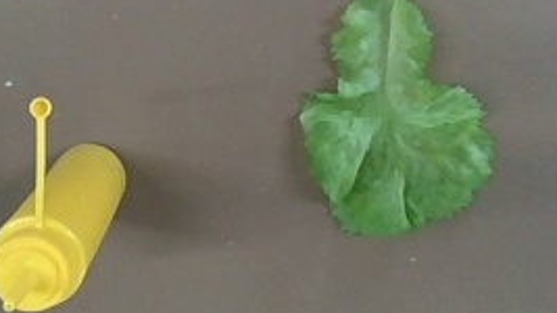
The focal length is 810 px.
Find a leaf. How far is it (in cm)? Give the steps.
Location: (399, 147)
Edges: (342, 26), (435, 217)
Apparent span = sqrt((435 - 342)**2 + (217 - 26)**2) = 212 px
Actual span ~ 13.9 cm
Depth = focal length * actual span / apparent span = 810 * 13.9 / 212 = 53.1 cm
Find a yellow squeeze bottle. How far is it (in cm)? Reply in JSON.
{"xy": [42, 253], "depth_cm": 37.5}
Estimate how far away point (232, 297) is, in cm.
53.8
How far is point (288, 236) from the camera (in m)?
0.531
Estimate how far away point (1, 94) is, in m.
0.522
